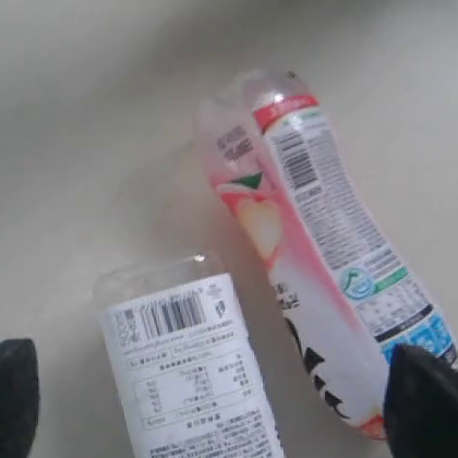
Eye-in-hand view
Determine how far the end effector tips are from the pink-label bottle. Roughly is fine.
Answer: 12 centimeters.
